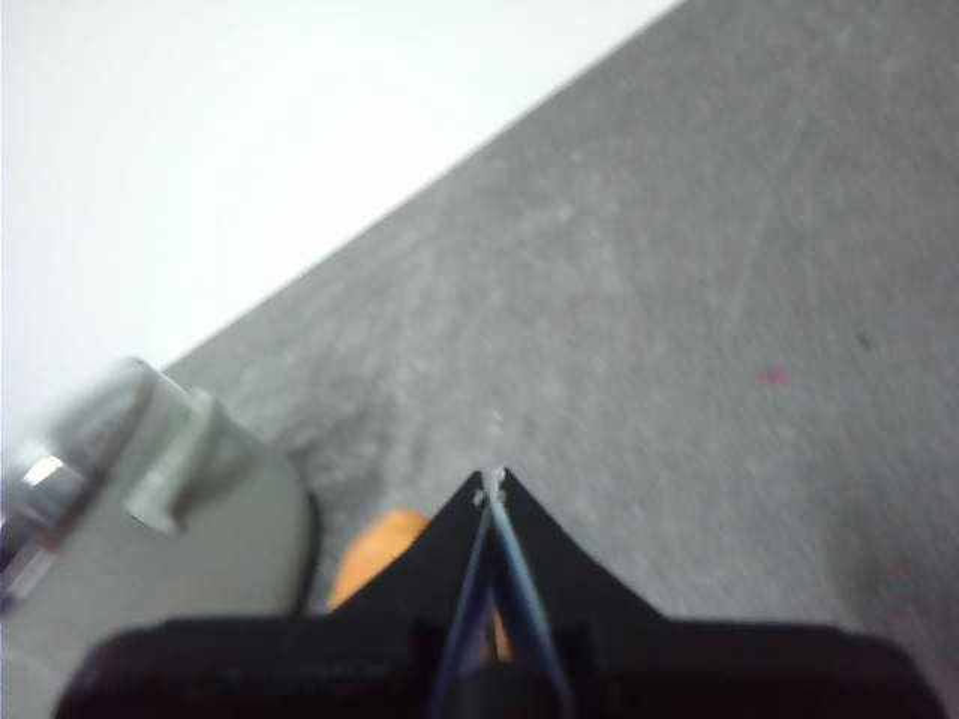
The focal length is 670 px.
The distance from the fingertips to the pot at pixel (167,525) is 9.5 inches.
